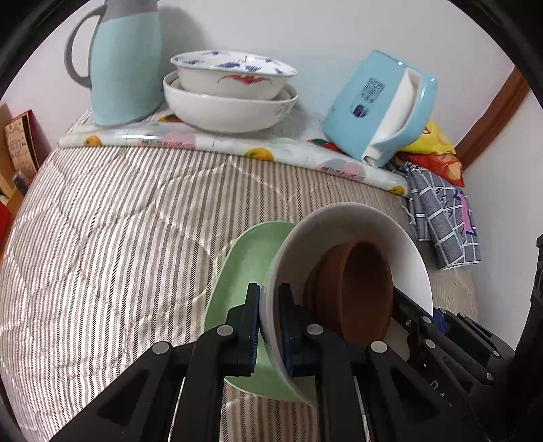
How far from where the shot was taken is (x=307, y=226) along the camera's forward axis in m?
0.106

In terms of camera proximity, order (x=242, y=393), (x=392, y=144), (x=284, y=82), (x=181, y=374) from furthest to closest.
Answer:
(x=392, y=144)
(x=284, y=82)
(x=242, y=393)
(x=181, y=374)

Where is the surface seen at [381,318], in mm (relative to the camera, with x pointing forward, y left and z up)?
(113, -73, -52)

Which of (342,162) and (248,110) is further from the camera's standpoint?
(342,162)

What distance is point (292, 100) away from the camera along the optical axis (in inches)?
8.86

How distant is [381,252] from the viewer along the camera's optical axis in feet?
0.401

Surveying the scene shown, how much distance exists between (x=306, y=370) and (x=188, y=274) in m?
0.144

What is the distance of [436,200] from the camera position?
26.2 cm

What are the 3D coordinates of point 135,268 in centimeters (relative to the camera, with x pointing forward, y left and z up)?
(16.6, 12.5, -3.0)

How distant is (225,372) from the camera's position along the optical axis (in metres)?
0.064

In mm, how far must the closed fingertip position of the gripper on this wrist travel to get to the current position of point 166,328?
101

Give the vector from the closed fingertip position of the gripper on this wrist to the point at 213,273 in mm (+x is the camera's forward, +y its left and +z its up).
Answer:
(56, 51, 0)

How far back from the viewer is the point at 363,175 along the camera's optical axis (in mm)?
287

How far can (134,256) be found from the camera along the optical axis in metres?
0.171

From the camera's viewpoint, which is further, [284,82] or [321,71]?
[321,71]

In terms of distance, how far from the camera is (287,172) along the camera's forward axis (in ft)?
0.891

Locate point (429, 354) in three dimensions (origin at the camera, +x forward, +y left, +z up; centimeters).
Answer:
(6.5, -7.7, -5.6)

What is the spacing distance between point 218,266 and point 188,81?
0.222 metres

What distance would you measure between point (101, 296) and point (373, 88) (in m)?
0.430

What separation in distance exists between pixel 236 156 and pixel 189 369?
0.833 feet

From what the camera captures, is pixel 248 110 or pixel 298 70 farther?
pixel 298 70

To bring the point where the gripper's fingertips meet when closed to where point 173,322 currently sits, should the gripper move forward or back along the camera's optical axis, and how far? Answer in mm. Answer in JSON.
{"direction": "forward", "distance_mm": 26}

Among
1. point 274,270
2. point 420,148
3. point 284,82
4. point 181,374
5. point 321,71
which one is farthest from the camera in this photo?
point 420,148

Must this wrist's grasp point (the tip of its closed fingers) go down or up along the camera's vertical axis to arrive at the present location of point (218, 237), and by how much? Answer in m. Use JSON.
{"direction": "up", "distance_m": 0.034}

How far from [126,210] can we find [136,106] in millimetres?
180

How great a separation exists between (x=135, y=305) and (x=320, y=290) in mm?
157

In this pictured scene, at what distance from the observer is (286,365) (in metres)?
0.071
